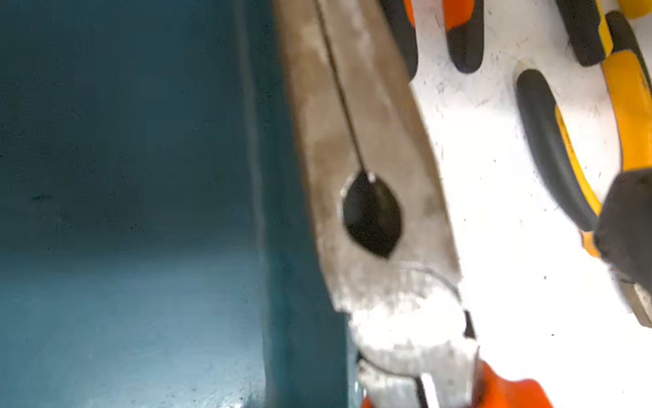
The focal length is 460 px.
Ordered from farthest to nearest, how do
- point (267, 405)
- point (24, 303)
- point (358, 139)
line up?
1. point (267, 405)
2. point (24, 303)
3. point (358, 139)

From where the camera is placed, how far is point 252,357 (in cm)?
18.4

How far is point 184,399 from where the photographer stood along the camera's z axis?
17.8 centimetres

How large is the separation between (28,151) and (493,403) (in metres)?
0.159

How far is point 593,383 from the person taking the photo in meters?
0.253

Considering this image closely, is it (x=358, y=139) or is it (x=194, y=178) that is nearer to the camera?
(x=358, y=139)

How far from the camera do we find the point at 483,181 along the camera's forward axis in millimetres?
220

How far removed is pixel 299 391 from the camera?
0.569 feet

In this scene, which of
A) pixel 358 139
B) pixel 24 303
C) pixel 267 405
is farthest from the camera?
pixel 267 405

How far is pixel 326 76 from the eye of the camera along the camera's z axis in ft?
0.225

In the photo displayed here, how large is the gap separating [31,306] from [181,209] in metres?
0.057

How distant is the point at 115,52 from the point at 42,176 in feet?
0.147

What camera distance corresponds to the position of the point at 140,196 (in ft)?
0.561

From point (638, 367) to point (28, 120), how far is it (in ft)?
1.098

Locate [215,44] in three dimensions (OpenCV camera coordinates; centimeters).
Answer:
(-3.8, -5.2, 17.6)

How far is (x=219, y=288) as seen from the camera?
0.589ft

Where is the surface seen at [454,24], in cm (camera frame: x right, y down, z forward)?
(5.5, -7.0, 19.8)

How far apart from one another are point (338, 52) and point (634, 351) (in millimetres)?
295

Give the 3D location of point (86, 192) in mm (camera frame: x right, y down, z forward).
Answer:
(-79, -2, 166)

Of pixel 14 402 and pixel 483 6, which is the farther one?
pixel 483 6

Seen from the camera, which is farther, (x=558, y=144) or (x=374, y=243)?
(x=558, y=144)

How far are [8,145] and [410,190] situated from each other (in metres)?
0.146

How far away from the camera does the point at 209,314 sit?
0.179m
